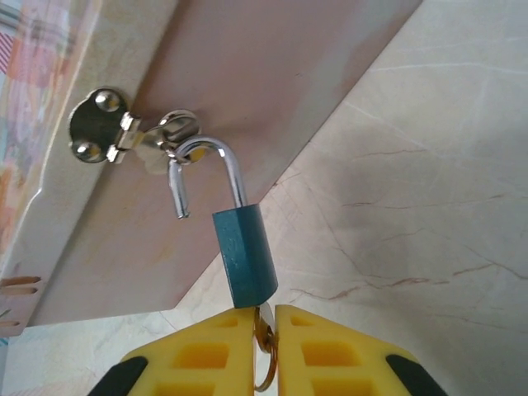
If a tool must reach the padlock near column 239, row 226 from the side facing the latch near column 105, row 132, is that right or left, from the camera's view?
Left.
If an outpainting tool extended the scene outward past the padlock near column 239, row 226, away from the latch near column 105, row 132, which border would grow, left or right?
Right.
